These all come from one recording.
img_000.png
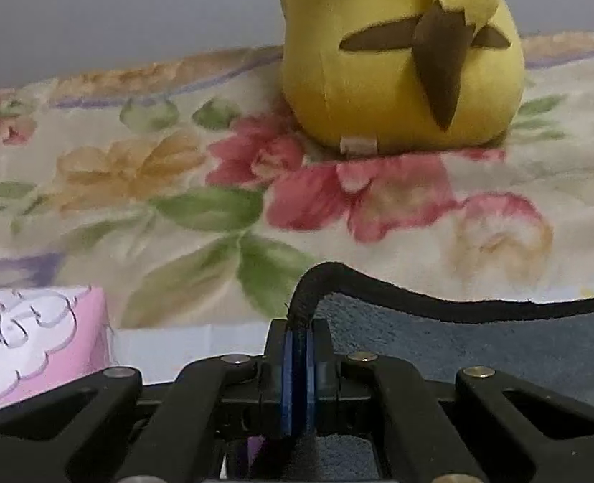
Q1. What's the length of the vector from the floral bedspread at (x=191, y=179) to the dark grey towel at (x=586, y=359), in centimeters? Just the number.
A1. 33.7

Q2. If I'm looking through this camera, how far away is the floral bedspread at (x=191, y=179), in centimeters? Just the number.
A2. 44.5

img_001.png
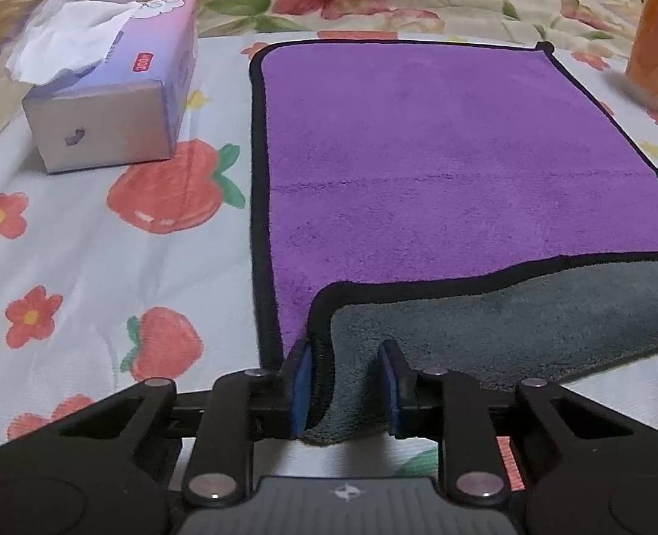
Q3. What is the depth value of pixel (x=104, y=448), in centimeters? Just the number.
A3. 6.6

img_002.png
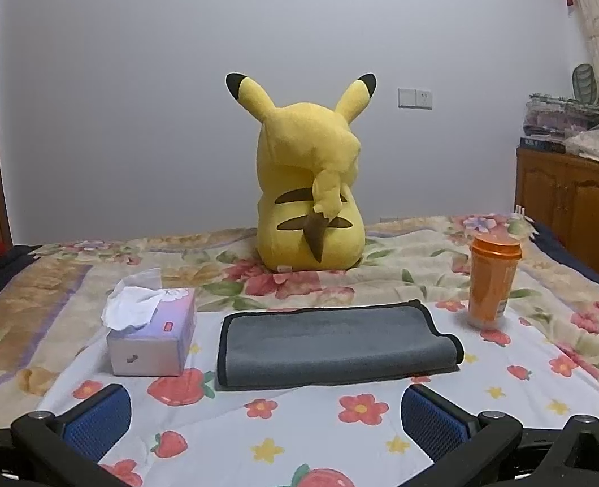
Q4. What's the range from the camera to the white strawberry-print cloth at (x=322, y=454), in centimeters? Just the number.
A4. 35.3

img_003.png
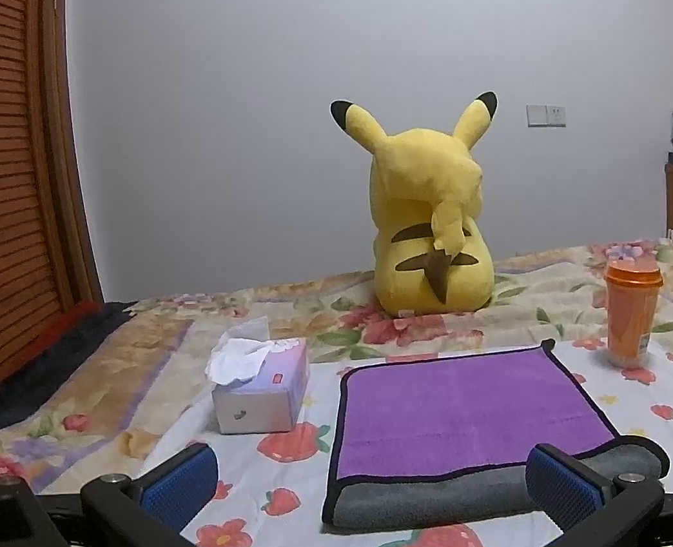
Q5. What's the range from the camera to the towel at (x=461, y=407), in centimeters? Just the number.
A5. 51.8

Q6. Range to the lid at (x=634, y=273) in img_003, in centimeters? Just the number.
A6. 52.4

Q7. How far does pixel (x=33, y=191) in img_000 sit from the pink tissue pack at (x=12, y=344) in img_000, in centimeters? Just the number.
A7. 31.2

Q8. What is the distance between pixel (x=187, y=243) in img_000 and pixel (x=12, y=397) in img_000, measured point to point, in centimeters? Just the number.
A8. 22.3

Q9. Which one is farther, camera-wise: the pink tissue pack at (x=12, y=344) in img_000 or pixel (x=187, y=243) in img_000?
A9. pixel (x=187, y=243) in img_000

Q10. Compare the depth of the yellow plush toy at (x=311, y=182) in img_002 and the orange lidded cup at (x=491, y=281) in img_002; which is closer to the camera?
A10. orange lidded cup

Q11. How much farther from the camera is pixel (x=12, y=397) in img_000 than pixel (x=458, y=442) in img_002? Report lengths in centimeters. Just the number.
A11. 5.3

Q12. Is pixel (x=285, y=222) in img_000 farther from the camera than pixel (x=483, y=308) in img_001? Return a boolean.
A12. True

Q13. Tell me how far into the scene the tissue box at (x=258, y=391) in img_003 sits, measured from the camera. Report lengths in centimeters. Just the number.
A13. 51.4

